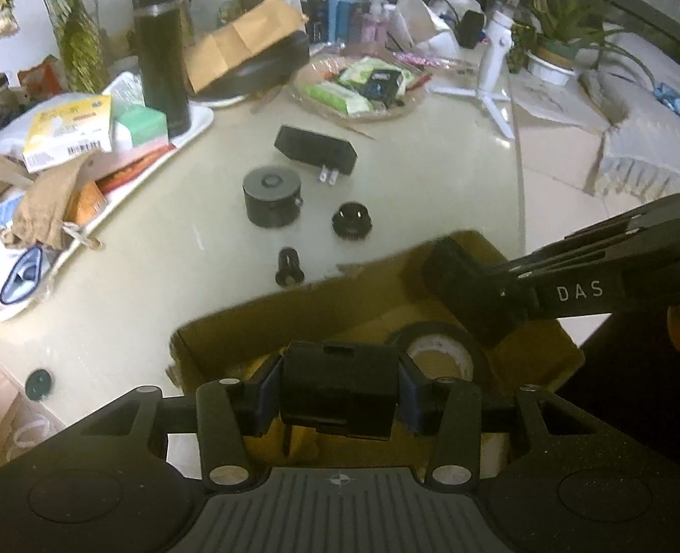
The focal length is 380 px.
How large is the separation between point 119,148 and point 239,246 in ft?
0.712

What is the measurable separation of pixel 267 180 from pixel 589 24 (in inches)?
72.01

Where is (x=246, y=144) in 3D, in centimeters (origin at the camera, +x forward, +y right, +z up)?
(48.4, -12.8, 18.0)

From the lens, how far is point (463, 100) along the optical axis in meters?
0.643

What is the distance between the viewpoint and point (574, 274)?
0.115 meters

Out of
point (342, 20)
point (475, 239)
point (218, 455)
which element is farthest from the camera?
point (342, 20)

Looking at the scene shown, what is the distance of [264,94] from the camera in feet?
1.933

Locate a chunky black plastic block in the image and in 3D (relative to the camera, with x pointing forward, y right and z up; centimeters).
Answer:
(340,388), at (12.3, 0.0, -3.8)

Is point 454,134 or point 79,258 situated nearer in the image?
point 79,258

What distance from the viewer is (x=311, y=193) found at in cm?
42.1

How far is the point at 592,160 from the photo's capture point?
3.833ft

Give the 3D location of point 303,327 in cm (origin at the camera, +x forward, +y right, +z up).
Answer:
(27.1, -2.6, -3.7)

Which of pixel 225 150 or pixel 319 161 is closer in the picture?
pixel 319 161

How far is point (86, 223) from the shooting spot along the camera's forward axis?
33.2cm

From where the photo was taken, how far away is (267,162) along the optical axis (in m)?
0.458

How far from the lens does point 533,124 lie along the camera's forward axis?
1.154m

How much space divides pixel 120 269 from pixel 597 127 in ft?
5.063

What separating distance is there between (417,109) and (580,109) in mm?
1126
